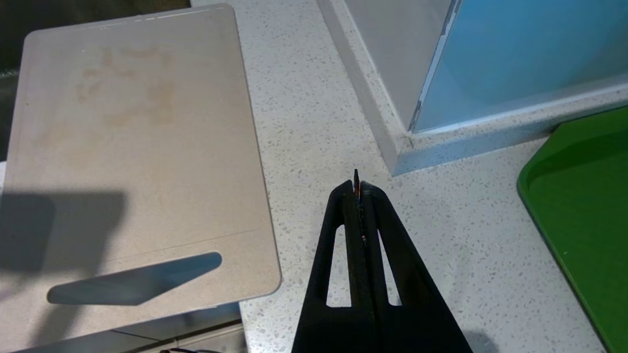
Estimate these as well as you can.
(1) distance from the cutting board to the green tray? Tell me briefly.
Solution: approx 47.1 cm
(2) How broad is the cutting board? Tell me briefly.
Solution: Around 24.4 cm across.
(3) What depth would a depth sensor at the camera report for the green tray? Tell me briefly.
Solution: Its depth is about 34.2 cm.
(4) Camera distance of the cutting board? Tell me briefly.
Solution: Around 35.5 cm.
